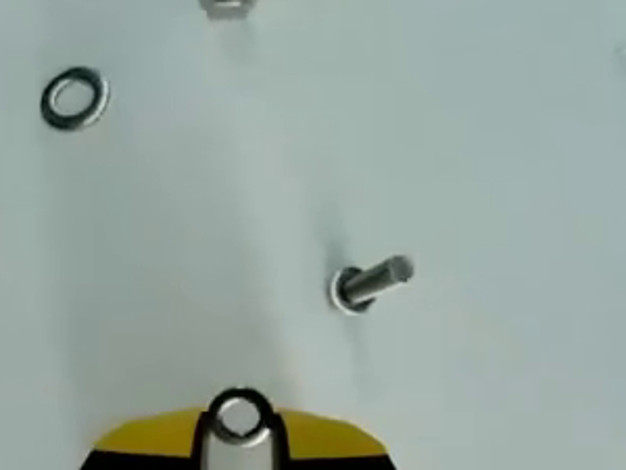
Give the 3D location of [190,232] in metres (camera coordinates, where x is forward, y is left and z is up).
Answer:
(0.181, 0.051, 0.001)

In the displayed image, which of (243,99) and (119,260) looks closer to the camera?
(119,260)

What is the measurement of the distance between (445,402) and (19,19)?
30.0cm

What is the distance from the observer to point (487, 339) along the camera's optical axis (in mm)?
197

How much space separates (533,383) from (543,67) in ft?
0.63

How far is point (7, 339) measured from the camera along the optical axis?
6.03 inches

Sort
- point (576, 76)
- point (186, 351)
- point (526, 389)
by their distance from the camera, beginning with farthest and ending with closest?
1. point (576, 76)
2. point (526, 389)
3. point (186, 351)

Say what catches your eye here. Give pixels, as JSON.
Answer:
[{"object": "held small washer", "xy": [220, 423]}]

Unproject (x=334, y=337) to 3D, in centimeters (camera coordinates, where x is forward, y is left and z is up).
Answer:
(18.3, -1.0, -4.3)

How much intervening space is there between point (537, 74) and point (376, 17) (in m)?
0.11

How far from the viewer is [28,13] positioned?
19.2 centimetres

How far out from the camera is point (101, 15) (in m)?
0.20

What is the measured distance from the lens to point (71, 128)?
0.594 feet

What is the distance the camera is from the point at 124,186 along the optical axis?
18.0cm

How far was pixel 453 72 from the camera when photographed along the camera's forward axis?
9.14 inches

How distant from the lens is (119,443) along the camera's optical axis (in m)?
0.08

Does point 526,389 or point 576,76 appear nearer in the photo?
point 526,389

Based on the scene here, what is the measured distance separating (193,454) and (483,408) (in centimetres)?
15.7
